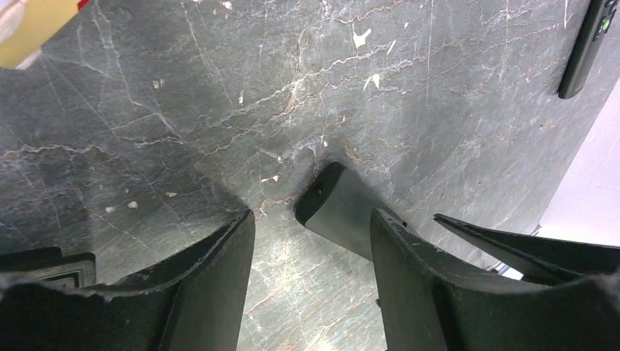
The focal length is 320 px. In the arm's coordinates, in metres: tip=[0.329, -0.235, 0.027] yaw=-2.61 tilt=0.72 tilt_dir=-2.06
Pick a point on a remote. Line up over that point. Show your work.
Remote: pixel (340, 212)
Where the gripper would land: (289, 198)
Error right in the image ≈ 0.024 m
Error up in the image ≈ -0.012 m
Image right, in the arm's axes = (cos(yaw), sin(yaw)) = (cos(-2.61), sin(-2.61)) = (-0.862, -0.507)
Image up, in the arm's axes = (-sin(yaw), cos(yaw)) = (0.507, -0.862)
Move = error right · image right + error up · image up = 0.024 · (-0.862, -0.507) + (-0.012) · (0.507, -0.862) = (-0.027, -0.002) m
New position = tip + move = (0.329, -0.235) + (-0.027, -0.002) = (0.302, -0.237) m
Distance to move = √((-0.027)² + (-0.002)²) = 0.027 m
Lined up already (within 0.02 m)? 0.027 ≥ 0.02, so no
